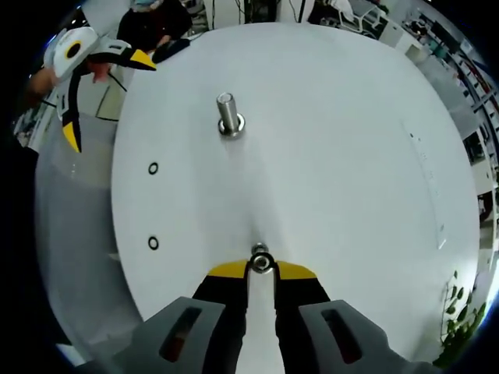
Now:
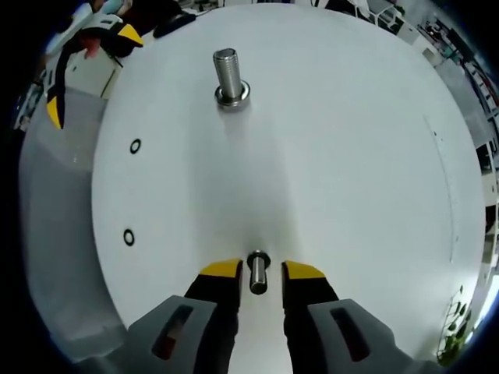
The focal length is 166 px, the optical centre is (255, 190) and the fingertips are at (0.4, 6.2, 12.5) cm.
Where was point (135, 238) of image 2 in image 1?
[159, 244]
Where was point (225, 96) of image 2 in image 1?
[226, 128]
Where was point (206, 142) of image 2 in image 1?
[213, 165]
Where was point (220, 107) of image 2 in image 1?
[222, 137]
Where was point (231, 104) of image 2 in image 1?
[231, 134]
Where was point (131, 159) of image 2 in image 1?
[149, 179]
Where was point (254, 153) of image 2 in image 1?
[251, 172]
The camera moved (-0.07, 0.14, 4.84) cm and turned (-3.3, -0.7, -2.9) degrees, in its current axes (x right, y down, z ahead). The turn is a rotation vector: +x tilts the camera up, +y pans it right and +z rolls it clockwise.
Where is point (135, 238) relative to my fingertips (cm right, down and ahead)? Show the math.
Same point in image 1: (159, 244)
Lens distortion: too large to triangulate
Estimated depth ≈ 13.6 cm
Right of the camera ≈ -12.6 cm
Down from the camera ≈ 5.1 cm
From the fingertips = (right, down, depth) - fingertips = (-12.6, 5.1, 13.6) - (0.4, 6.2, 12.5) = (-13.0, -1.1, 1.1) cm
If I closed now, would that point be between the fingertips? no
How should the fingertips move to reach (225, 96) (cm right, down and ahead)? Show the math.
Same point in image 1: (226, 128)
Lens distortion: too large to triangulate
Estimated depth ≈ 13.8 cm
Right of the camera ≈ -2.8 cm
Down from the camera ≈ -9.0 cm
From the fingertips = (right, down, depth) - fingertips = (-2.8, -9.0, 13.8) - (0.4, 6.2, 12.5) = (-3.2, -15.2, 1.3) cm
If I closed now, would that point be between the fingertips? no
